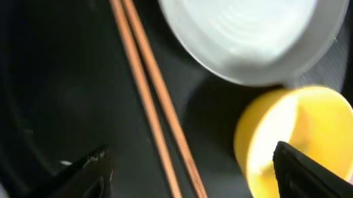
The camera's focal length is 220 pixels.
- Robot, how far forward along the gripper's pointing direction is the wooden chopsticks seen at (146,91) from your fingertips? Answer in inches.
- 3.5 in from the fingertips.
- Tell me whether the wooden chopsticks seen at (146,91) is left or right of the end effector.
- Left, judging by the image.
